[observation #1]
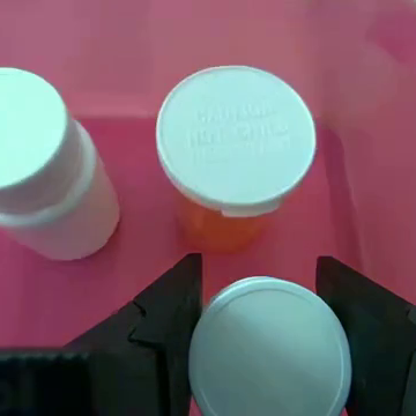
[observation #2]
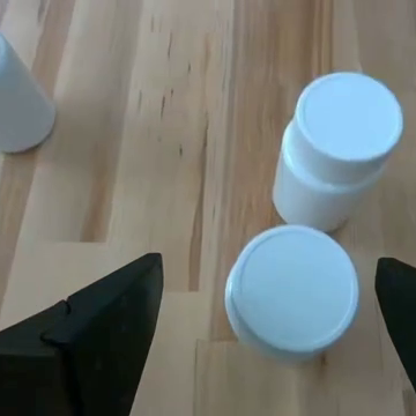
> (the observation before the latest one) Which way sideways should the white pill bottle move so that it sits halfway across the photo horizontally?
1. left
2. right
2
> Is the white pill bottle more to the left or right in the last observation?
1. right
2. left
1
